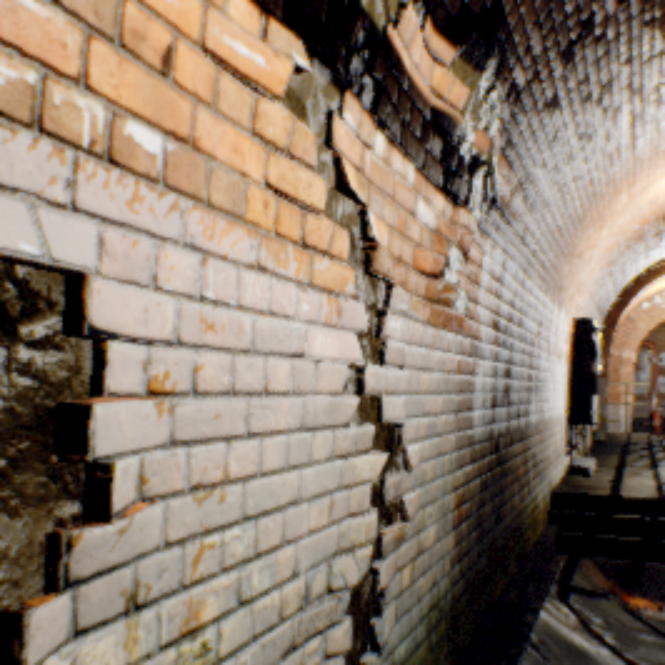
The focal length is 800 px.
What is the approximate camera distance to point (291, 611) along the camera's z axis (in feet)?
6.59

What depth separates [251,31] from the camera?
1.68 meters

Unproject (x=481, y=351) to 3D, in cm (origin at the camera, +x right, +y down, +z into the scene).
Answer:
(81, 10, 432)

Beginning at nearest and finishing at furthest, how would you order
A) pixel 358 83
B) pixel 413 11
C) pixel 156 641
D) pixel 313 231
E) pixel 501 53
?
pixel 156 641 < pixel 313 231 < pixel 358 83 < pixel 413 11 < pixel 501 53

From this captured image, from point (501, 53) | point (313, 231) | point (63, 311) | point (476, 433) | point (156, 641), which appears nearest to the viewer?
point (63, 311)

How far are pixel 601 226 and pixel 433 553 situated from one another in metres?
6.55

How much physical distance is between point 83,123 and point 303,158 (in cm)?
78

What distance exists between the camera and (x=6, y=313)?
108 centimetres

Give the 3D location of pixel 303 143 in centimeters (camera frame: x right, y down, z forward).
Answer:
(-7, -45, 191)

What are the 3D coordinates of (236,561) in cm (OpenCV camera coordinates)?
(-21, 49, 173)

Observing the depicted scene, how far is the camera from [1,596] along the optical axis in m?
1.08

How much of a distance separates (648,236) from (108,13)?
12482 mm

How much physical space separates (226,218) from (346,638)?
1331mm

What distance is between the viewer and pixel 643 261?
1466 centimetres

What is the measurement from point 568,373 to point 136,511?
9.10 m

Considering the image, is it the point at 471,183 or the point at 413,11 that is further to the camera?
the point at 471,183

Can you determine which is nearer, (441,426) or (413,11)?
(413,11)

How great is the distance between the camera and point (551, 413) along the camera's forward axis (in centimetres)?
807

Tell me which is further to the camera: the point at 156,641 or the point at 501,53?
the point at 501,53

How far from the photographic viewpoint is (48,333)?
1.15 meters

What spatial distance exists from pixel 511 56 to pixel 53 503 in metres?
3.21

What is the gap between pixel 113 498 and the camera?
1224 mm

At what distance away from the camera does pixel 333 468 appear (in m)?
2.27
